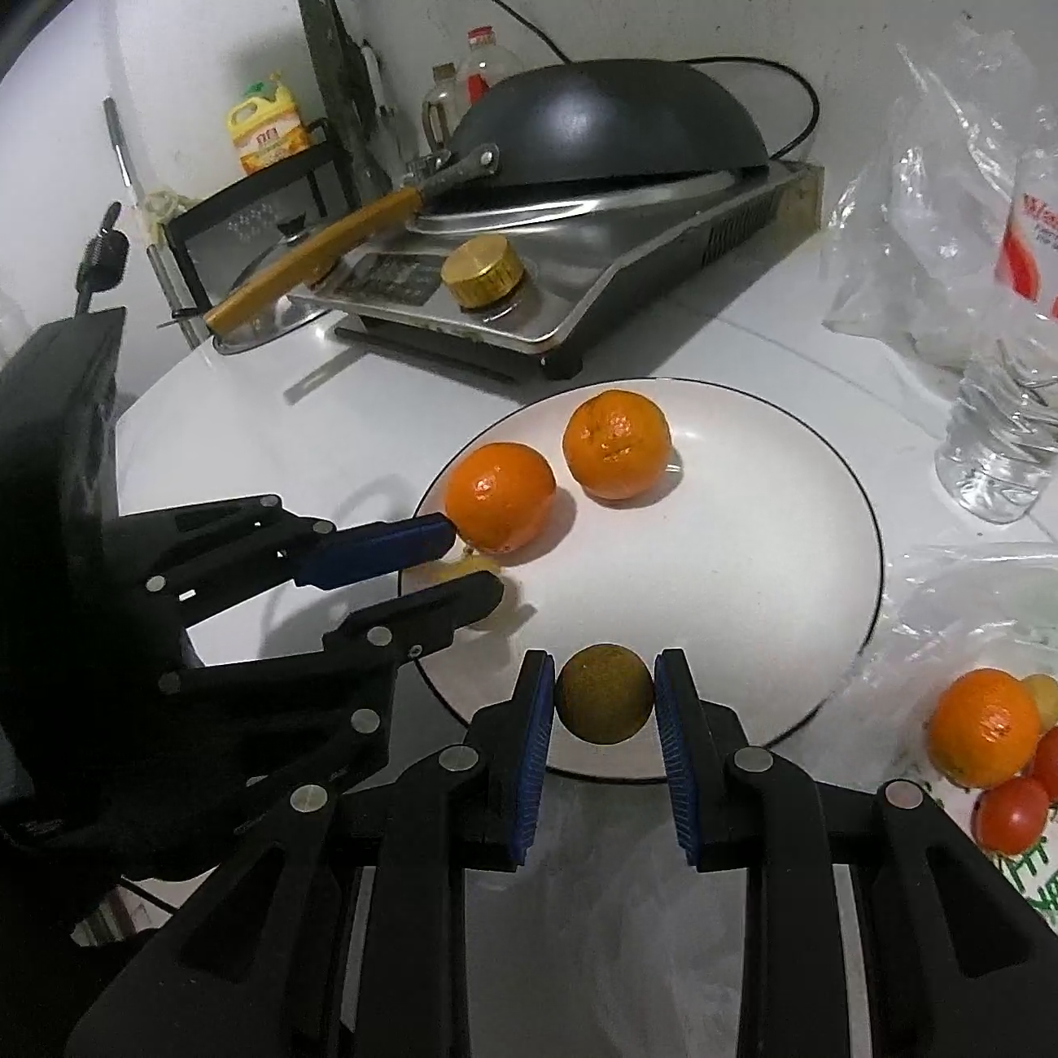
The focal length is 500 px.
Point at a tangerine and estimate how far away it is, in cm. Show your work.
Position in the image: (503, 487)
Endpoints: (482, 550), (514, 443)
Span in the image = √((514 - 482)² + (550 - 443)²) = 112 px
Physical span ≈ 4.2 cm
Distance = focal length · physical span / span in the image = 500 · 4.2 / 112 = 18.8 cm
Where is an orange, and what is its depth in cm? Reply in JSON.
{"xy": [982, 732], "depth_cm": 10.9}
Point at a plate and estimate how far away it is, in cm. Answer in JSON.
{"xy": [752, 563], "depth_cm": 18.8}
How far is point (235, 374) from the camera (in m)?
0.408
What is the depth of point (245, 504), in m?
0.146
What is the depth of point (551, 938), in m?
0.117
